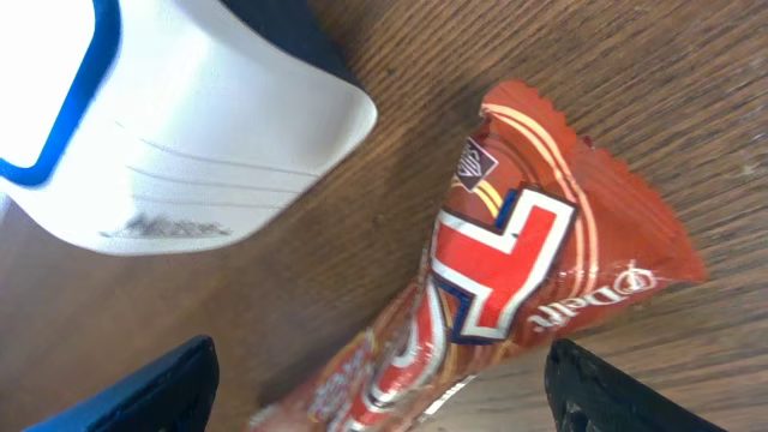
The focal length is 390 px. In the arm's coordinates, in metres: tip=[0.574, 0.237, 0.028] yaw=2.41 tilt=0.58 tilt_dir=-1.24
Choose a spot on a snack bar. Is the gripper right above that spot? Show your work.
Snack bar: pixel (504, 276)
Where the gripper would land: (389, 348)
Offset right in the picture ≈ 0.027 m
Offset up in the picture ≈ 0.023 m
Picture right, in the arm's axes = (cos(yaw), sin(yaw)) = (cos(2.41), sin(2.41)) = (-0.744, 0.668)
Picture up, in the arm's axes = (-sin(yaw), cos(yaw)) = (-0.668, -0.744)
Move = offset right · picture right + offset up · picture up = 0.027 · (-0.744, 0.668) + 0.023 · (-0.668, -0.744) = (-0.035, 0.001) m
New position = tip + move = (0.574, 0.237) + (-0.035, 0.001) = (0.539, 0.238) m
Distance to move = √((-0.035)² + 0.001²) = 0.035 m
Lined up (within 0.02 m)? 0.035 ≥ 0.02, so no
